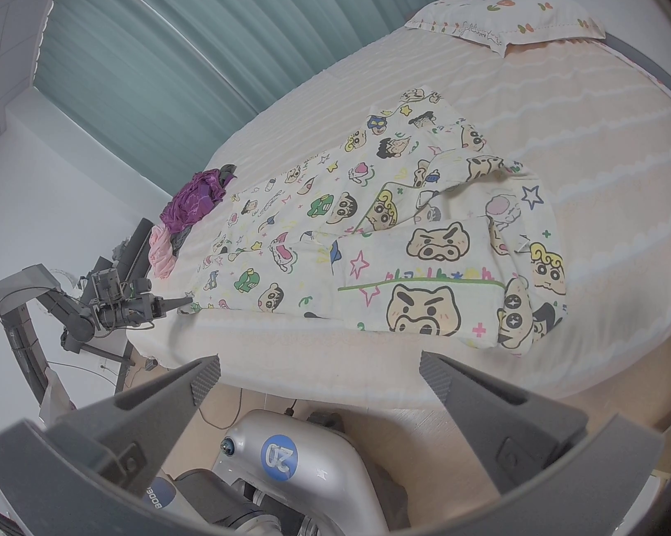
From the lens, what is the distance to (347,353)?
208 millimetres

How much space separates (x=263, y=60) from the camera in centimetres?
102.1

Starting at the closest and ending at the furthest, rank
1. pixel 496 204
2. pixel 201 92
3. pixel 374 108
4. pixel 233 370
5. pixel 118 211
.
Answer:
1. pixel 496 204
2. pixel 233 370
3. pixel 374 108
4. pixel 201 92
5. pixel 118 211

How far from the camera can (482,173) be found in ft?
0.597

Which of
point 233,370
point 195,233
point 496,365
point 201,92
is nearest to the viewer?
point 496,365

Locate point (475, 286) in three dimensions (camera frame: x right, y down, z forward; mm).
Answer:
(91, 13, 127)

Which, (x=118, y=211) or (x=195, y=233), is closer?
(x=195, y=233)

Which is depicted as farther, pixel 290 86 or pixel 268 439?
pixel 290 86

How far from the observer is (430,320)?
0.135 metres

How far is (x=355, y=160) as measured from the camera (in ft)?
1.076

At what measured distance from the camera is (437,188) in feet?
0.700

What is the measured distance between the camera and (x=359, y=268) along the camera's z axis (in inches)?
7.94

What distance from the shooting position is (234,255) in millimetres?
352

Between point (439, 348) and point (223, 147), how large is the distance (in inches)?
66.51

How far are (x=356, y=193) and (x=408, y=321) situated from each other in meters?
0.201

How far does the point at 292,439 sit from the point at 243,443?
0.137m

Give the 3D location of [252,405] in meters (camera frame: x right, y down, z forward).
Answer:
(-0.313, 0.546, 0.723)

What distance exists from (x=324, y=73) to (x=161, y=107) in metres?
1.528

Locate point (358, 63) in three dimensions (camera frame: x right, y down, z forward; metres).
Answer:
(0.119, -0.843, 0.658)

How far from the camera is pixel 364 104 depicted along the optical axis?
1.388 ft

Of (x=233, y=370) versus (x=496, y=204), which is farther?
(x=233, y=370)

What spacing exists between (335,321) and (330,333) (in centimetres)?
1.4

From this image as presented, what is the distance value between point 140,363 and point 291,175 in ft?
7.664
